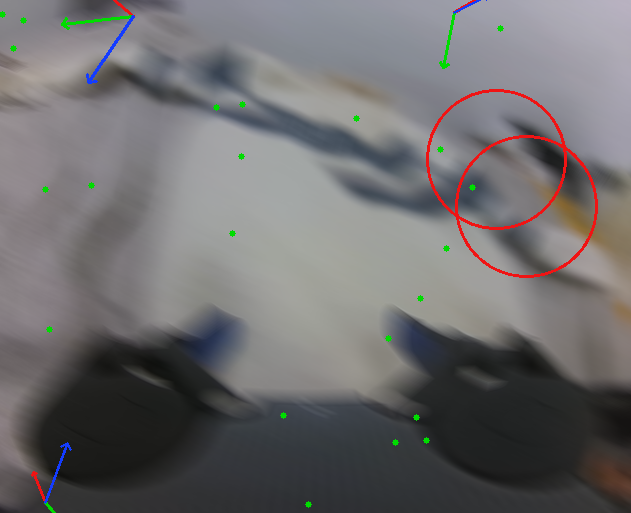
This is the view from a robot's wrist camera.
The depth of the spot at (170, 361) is 3.1 inches.
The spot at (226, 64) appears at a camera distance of 18.1 inches.
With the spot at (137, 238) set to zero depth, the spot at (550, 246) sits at 10.6 inches.
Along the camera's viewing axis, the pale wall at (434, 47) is 37.8 inches out.
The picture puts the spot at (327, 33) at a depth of 39.3 inches.
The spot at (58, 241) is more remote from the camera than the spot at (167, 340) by 1.9 inches.
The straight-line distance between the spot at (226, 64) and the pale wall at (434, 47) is 37.7 inches.
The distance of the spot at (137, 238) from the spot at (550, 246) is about 26.5 inches.
